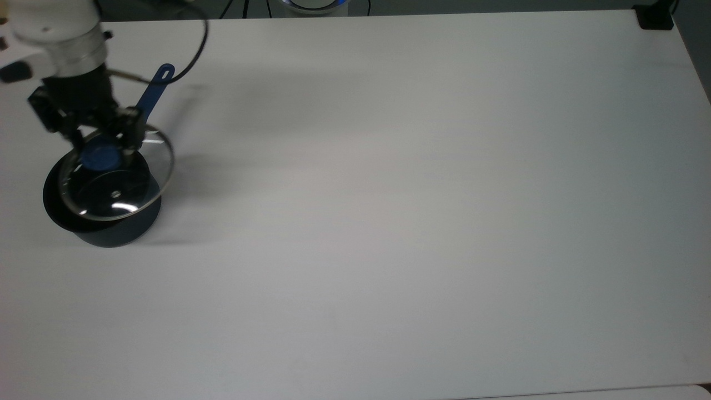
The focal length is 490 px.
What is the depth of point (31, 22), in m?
0.497
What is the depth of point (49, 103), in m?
0.638
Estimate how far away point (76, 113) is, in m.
0.633
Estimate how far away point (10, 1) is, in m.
0.480
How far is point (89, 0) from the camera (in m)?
0.528
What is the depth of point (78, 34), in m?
0.525
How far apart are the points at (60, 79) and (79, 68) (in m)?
0.034
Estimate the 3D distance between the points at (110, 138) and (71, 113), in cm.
5.4
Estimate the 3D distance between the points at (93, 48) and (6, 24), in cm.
9.0
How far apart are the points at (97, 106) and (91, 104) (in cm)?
2.2
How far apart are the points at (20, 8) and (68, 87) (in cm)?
10.1
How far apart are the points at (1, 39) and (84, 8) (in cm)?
9.5
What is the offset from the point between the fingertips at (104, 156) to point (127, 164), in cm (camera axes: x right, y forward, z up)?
3.6, -0.5, -1.2
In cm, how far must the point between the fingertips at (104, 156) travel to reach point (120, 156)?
4.3
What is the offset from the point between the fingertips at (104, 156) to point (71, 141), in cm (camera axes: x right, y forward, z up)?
-2.8, -3.3, 1.8
